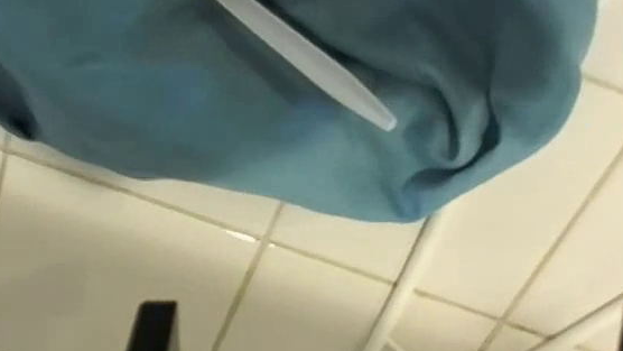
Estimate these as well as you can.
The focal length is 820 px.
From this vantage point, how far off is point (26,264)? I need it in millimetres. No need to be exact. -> 350 mm
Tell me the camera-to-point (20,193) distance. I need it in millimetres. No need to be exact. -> 332 mm
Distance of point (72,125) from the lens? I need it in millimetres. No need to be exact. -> 264 mm
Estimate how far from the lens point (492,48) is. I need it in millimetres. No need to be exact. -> 279 mm
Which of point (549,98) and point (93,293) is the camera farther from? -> point (93,293)
